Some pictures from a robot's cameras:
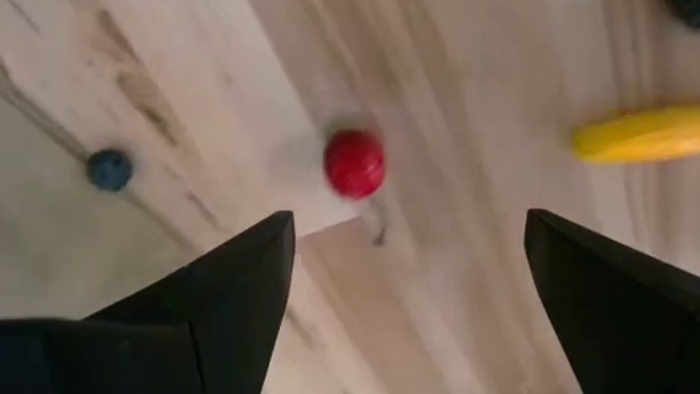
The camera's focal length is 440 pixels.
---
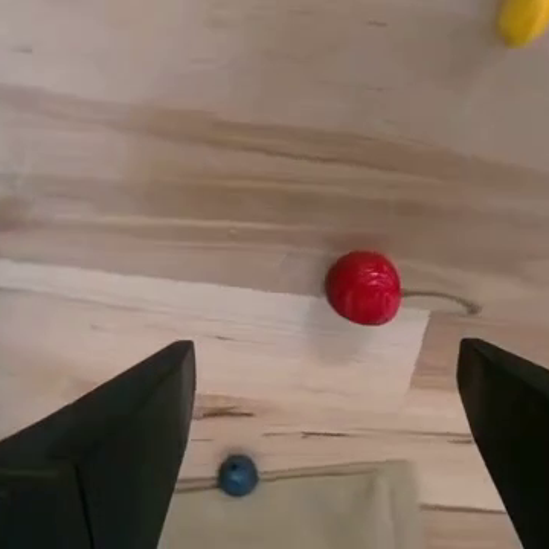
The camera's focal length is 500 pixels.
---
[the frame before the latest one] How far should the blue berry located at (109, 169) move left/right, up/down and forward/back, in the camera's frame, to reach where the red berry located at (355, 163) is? 8.9 cm to the right; 0.3 cm up; 0.8 cm back
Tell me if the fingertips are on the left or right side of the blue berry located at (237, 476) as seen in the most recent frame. Right
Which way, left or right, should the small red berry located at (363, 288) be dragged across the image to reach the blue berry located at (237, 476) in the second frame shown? Left
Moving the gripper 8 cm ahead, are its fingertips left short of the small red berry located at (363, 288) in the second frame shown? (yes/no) No
